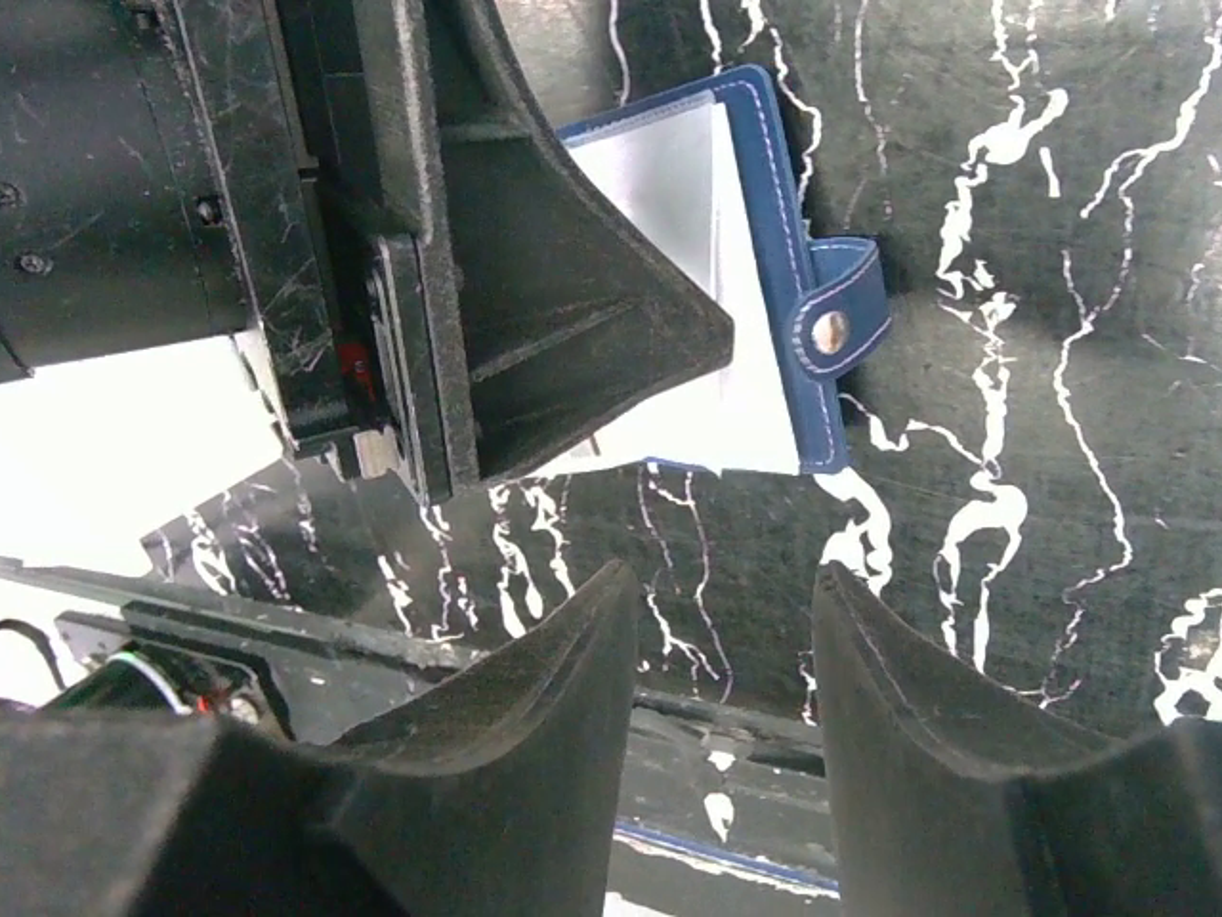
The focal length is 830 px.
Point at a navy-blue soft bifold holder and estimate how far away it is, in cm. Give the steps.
Pixel: (682, 153)
Edge pixels: (718, 468), (721, 73)
Size in the image = √((721 - 718)² + (468 - 73)²) = 395 px
True size ≈ 11.3 cm
Depth = focal length · true size / size in the image = 830 · 11.3 / 395 = 23.7 cm
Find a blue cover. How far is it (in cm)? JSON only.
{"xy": [818, 272], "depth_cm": 21.9}
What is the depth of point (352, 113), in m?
0.129
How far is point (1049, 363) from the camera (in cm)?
21.0
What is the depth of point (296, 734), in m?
0.489
